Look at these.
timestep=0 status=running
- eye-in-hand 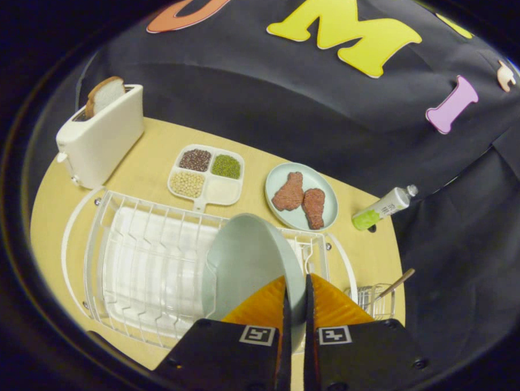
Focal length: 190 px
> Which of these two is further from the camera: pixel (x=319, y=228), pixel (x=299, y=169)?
pixel (x=299, y=169)
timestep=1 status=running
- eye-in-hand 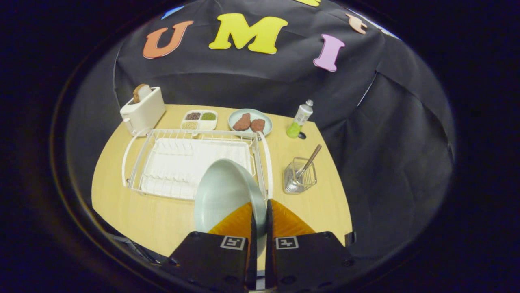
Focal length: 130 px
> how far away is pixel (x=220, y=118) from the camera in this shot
about 0.601 metres
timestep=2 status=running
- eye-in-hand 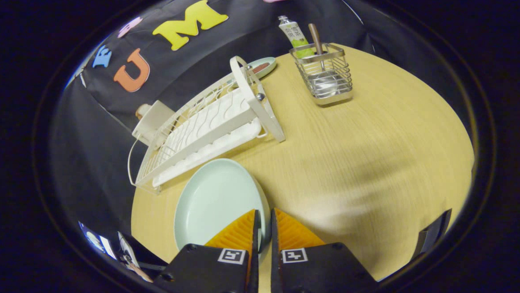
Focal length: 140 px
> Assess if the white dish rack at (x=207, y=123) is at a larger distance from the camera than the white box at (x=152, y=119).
no
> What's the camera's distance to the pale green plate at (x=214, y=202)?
about 0.196 metres
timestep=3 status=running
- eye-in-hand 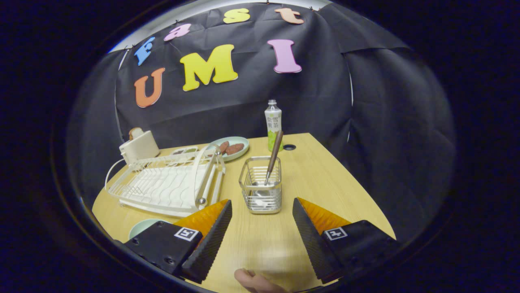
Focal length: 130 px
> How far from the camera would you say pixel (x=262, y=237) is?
about 0.184 metres
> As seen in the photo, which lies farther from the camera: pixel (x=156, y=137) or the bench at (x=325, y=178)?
pixel (x=156, y=137)
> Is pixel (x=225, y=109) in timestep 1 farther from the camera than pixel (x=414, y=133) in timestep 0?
yes
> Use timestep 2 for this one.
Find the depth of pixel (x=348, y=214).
about 0.111 metres
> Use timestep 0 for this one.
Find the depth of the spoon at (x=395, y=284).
about 0.247 metres
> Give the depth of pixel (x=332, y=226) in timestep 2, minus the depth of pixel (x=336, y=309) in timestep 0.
0.032 metres
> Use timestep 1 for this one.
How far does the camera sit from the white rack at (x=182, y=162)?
about 0.382 metres
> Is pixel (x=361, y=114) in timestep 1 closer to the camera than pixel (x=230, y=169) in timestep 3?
no
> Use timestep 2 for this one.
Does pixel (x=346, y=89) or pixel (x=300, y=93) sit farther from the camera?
pixel (x=300, y=93)
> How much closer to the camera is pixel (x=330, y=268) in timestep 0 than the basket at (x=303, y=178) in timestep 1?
0.068 metres
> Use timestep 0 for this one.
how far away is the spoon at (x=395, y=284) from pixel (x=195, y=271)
about 0.384 metres
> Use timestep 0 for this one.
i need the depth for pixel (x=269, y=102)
about 0.469 metres
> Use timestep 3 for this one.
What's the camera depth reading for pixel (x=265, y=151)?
about 0.529 metres
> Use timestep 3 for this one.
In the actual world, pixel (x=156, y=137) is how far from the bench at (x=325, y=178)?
about 1.015 metres
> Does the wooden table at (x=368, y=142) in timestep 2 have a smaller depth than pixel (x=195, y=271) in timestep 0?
yes
